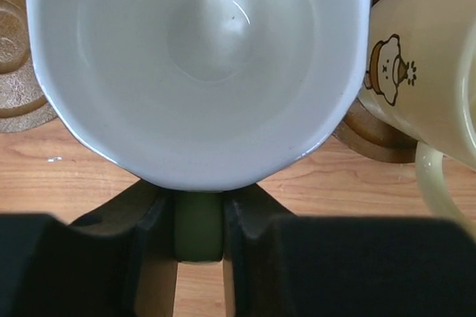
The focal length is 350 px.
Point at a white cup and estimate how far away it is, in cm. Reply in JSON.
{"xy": [198, 26], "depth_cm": 11.5}
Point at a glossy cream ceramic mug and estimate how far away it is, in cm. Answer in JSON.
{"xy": [435, 79], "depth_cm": 11.2}
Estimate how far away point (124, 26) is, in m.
0.104
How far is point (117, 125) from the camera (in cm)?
9.4
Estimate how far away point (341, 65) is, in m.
0.091
